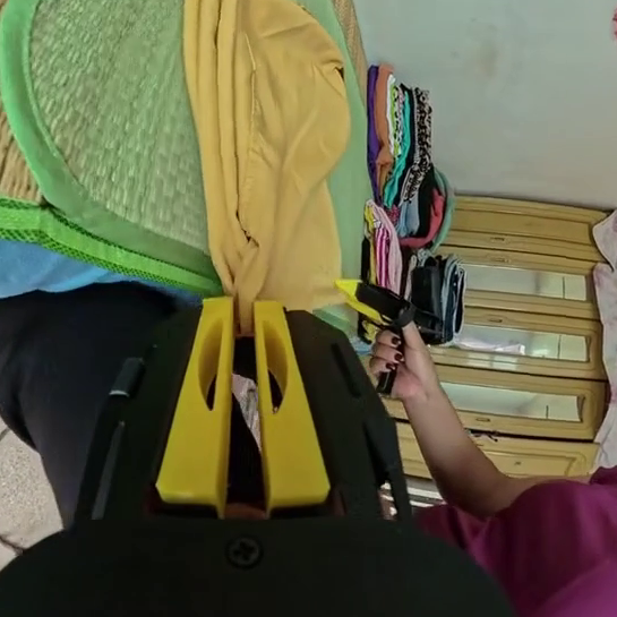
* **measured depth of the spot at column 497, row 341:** 84.5 inches
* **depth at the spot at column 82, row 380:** 6.4 inches
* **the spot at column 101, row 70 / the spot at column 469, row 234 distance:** 98.8 inches
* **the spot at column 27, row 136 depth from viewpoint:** 3.8 inches
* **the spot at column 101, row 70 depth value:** 5.1 inches
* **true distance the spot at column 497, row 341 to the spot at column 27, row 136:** 101.1 inches
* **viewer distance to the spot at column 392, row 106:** 46.7 inches
